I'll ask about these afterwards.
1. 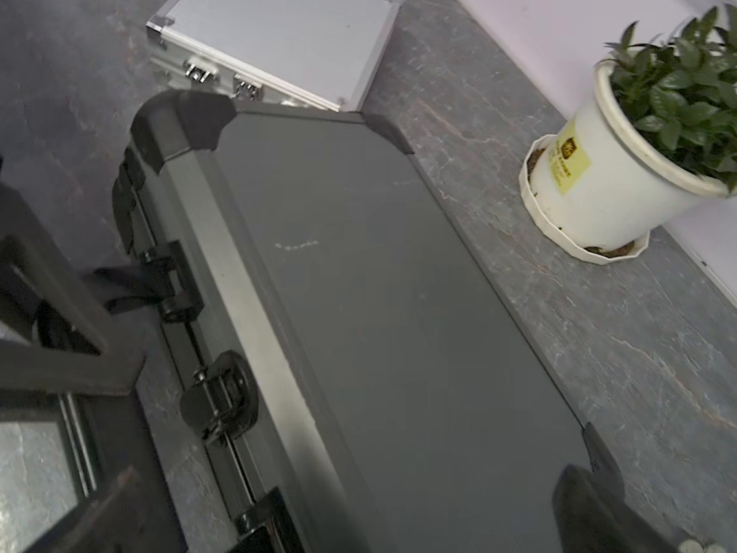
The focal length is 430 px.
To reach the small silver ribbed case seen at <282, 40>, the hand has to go left.
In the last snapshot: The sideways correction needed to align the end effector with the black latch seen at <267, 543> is 33 millimetres to the left.
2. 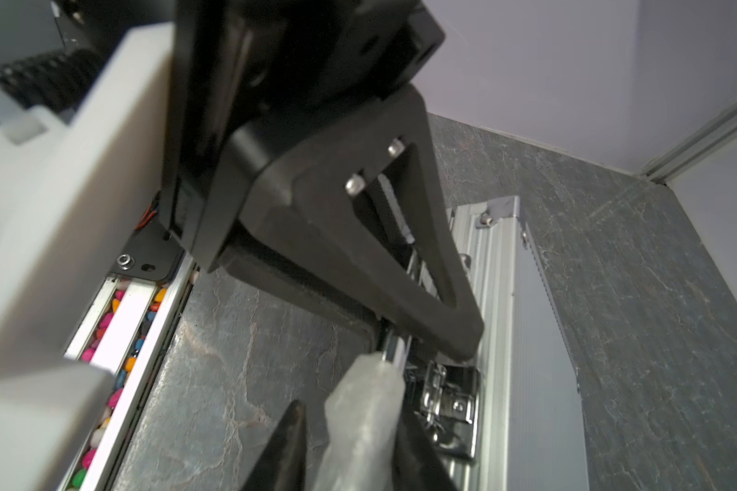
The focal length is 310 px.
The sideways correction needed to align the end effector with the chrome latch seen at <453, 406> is 34 millimetres to the right.
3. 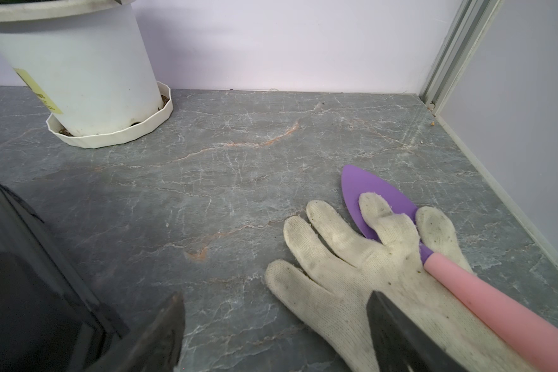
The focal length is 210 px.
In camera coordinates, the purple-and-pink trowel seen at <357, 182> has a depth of 230 millimetres.
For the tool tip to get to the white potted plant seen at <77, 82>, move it 214 millimetres to the left, 78 millimetres up and 185 millimetres forward.
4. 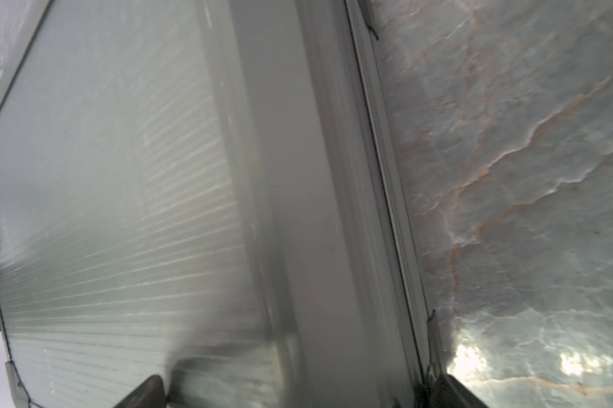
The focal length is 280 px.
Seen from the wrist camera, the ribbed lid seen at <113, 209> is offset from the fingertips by 70 millimetres to the left.
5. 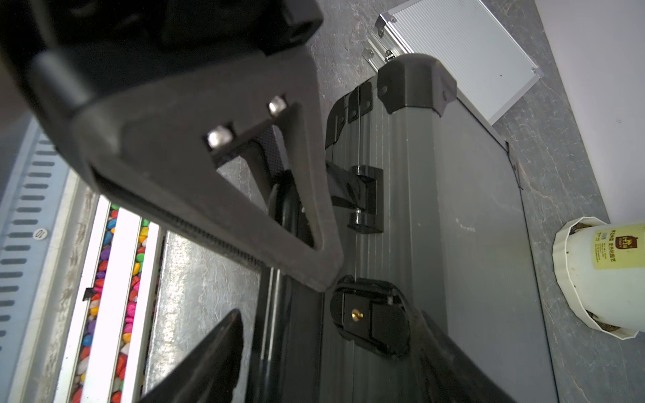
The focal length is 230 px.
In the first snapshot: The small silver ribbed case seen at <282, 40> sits 429 millimetres from the camera.
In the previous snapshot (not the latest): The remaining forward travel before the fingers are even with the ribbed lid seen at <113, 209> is 34 millimetres.
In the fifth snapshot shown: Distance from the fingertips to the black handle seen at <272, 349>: 23 millimetres.
